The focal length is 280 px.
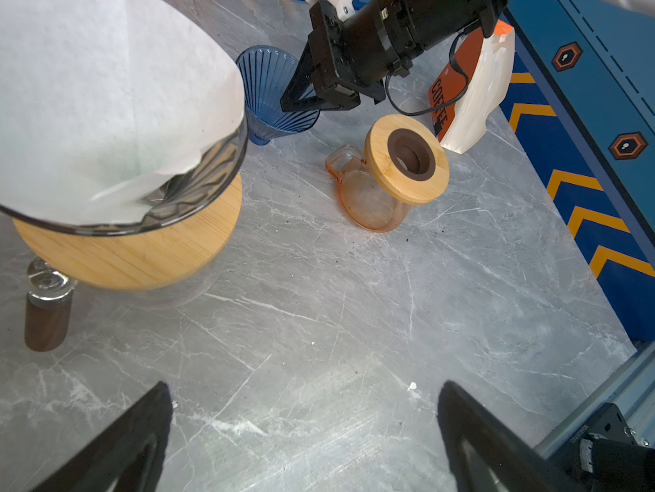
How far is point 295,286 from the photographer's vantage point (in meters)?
0.304

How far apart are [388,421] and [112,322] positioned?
0.284 metres

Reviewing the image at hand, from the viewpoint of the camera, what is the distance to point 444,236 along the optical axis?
0.425 meters

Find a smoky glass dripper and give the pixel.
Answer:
[221, 167]

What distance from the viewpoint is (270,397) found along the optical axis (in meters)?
0.260

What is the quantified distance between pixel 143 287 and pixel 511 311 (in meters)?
0.473

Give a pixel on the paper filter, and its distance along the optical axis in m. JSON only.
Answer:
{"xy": [73, 105], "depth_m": 0.122}

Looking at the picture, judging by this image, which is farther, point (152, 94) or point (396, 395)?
point (396, 395)

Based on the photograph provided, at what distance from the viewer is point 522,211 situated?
525 millimetres

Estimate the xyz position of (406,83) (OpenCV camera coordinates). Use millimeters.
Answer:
(145, -283, 517)

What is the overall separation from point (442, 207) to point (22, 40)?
1.498 feet

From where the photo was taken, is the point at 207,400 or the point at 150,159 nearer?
the point at 150,159

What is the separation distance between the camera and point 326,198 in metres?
0.360

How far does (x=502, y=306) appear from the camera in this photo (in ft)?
1.396

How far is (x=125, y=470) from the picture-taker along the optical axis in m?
0.068

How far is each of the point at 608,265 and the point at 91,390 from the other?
2.744 ft

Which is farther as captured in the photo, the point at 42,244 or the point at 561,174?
the point at 561,174

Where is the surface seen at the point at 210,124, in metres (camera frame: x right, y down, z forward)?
(-0.060, -0.058, 0.136)

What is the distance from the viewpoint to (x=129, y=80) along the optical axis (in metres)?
0.136
